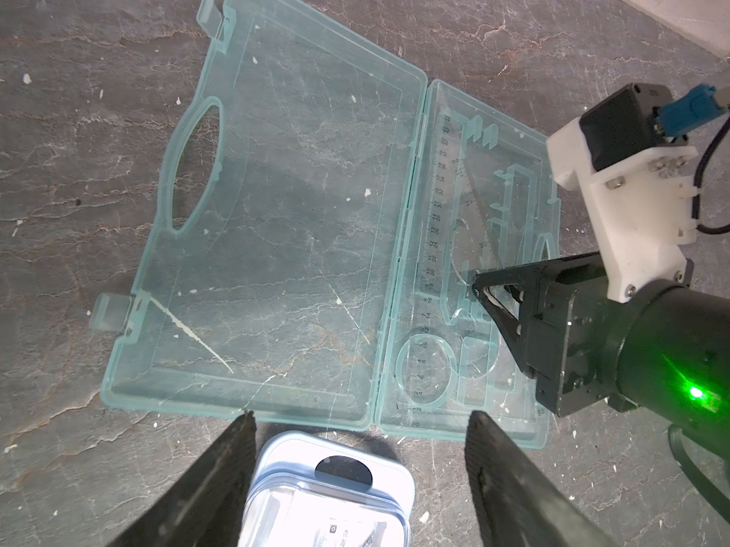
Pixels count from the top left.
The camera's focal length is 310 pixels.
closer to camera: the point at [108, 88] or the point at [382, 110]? The point at [108, 88]
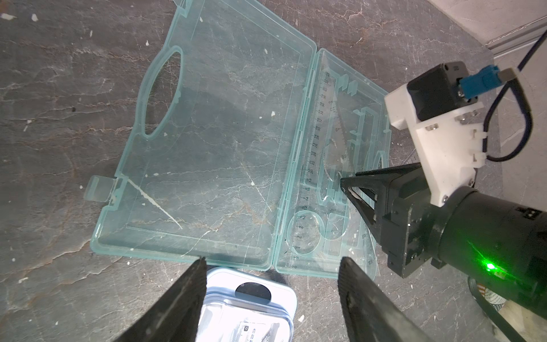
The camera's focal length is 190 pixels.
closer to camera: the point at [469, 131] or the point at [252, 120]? The point at [469, 131]
